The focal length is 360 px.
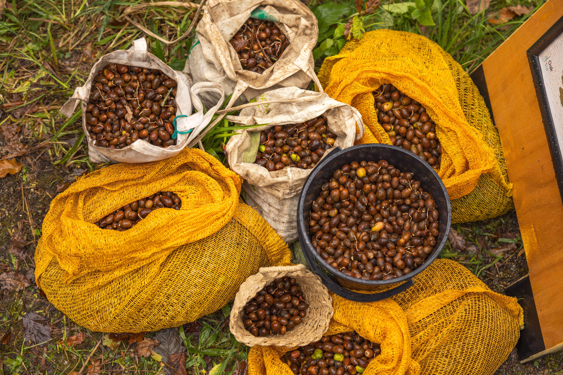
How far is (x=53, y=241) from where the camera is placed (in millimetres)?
2307

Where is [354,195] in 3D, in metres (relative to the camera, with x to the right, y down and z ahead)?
(0.47, 0.05, 2.32)

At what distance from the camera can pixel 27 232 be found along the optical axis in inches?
110

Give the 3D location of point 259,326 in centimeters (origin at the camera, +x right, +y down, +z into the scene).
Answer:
(-14, 92, 237)

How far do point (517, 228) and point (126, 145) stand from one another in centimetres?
303

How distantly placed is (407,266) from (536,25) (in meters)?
1.81

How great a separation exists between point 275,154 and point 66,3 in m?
2.40

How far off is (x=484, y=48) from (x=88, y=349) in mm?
4072

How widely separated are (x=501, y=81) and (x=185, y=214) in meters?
2.46

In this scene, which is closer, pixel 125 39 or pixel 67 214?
pixel 67 214

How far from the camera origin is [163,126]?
7.74 ft

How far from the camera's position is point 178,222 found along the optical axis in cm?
217

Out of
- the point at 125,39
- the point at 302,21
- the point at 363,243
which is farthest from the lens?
the point at 125,39

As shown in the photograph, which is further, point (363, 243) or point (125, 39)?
point (125, 39)

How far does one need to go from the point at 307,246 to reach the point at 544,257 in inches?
64.3

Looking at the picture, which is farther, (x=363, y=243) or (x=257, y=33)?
(x=257, y=33)

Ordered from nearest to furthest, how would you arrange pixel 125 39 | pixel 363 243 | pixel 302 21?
pixel 363 243
pixel 302 21
pixel 125 39

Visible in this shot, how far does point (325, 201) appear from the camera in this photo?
93.4 inches

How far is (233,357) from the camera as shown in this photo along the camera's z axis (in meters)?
2.68

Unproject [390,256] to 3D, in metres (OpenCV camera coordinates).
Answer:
(0.66, 0.42, 2.18)

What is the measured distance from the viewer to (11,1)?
3.04m

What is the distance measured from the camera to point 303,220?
219 cm

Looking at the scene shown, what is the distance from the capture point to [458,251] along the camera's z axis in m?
2.95
